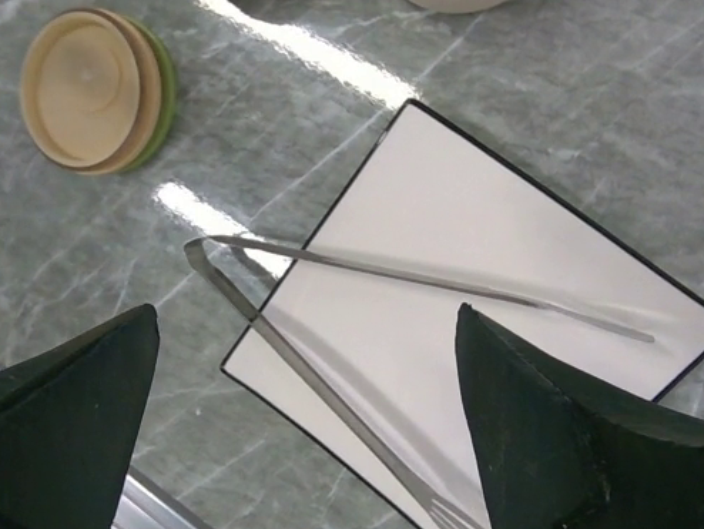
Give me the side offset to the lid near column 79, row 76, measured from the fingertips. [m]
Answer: left: 0.167 meters
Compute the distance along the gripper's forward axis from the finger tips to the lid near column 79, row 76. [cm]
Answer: around 26.0 centimeters
